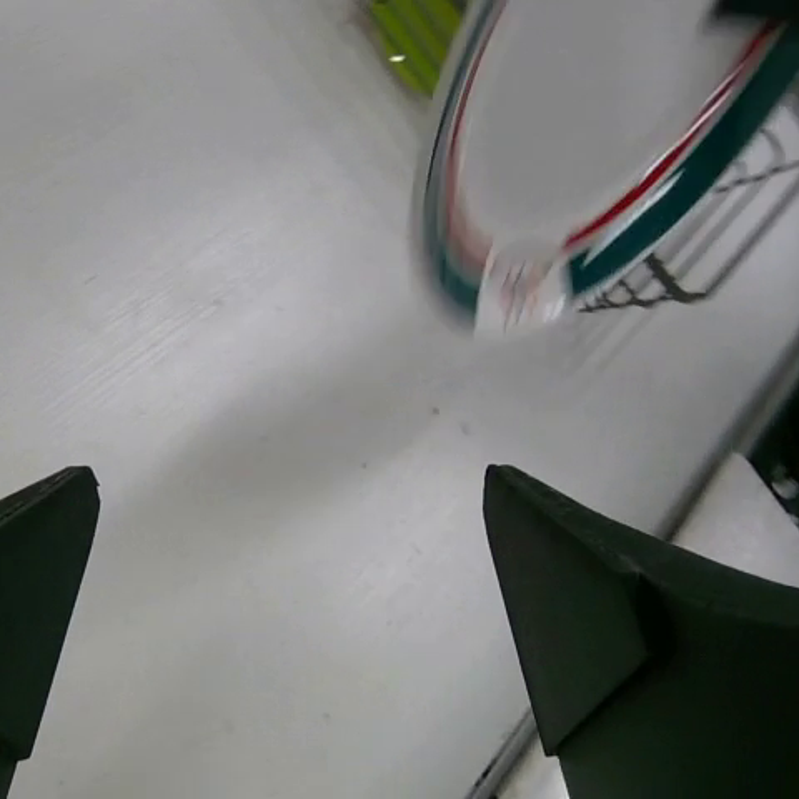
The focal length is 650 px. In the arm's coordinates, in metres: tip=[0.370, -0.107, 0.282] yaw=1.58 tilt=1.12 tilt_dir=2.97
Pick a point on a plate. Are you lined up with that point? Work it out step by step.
Plate: pixel (590, 117)
Going straight down, the gripper lands at: (157, 517)
Gap right in the picture ≈ 0.123 m
Gap up in the picture ≈ 0.137 m
Picture right, in the arm's axes = (cos(yaw), sin(yaw)) = (cos(1.58), sin(1.58)) = (-0.009, 1.000)
Picture up, in the arm's axes = (-sin(yaw), cos(yaw)) = (-1.000, -0.009)
Move = gap right × picture right + gap up × picture up = 0.123 × (-0.009, 1.000) + 0.137 × (-1.000, -0.009) = (-0.138, 0.122) m
New position = tip + move = (0.370, -0.107) + (-0.138, 0.122) = (0.232, 0.015) m
Distance to move = √((-0.138)² + 0.122²) = 0.184 m
Lined up (within 0.02 m)? 0.184 ≥ 0.02, so no
